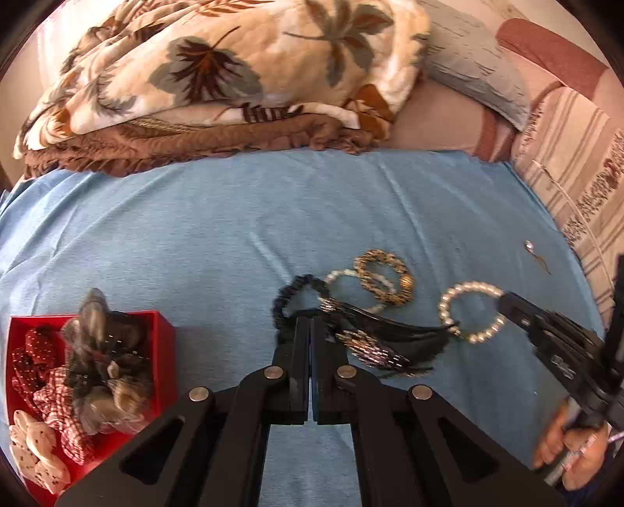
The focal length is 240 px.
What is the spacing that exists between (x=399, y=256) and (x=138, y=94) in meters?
0.376

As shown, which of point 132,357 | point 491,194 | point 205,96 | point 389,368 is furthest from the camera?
point 491,194

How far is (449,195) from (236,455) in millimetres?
387

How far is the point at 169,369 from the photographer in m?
0.143

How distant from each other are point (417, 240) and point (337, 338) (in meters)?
0.155

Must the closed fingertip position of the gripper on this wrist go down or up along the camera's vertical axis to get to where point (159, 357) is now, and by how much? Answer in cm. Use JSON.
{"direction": "down", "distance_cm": 3.1}

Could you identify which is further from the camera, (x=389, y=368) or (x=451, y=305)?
(x=451, y=305)

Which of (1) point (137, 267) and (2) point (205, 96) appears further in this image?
(2) point (205, 96)

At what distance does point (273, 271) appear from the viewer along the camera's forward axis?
0.694 ft

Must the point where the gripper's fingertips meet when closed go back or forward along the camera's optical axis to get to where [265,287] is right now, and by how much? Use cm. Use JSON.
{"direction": "forward", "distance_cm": 7.1}

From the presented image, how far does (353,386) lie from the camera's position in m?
0.071

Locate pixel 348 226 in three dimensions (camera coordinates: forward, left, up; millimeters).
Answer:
(251, -41, 37)

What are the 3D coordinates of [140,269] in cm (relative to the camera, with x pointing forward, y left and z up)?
(19.4, 16.8, -0.8)

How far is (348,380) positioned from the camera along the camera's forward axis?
0.244ft

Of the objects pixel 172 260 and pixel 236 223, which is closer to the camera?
pixel 172 260

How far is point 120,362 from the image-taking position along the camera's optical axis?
11.0cm

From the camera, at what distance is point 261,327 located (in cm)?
18.3

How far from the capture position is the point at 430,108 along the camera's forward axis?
13.34 inches

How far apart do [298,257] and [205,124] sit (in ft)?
0.772

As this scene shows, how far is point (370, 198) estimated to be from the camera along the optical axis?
28.3cm

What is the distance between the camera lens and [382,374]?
168 mm

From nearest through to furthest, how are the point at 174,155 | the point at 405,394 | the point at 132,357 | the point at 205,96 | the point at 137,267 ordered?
the point at 405,394 < the point at 132,357 < the point at 137,267 < the point at 205,96 < the point at 174,155

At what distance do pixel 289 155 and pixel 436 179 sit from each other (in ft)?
0.781

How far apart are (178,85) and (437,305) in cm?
38.2

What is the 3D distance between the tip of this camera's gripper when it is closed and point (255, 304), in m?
0.077

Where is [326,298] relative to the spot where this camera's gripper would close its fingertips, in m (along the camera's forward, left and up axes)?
(0.059, -0.013, 0.005)

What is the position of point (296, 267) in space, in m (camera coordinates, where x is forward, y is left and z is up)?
(0.216, 0.012, -0.006)
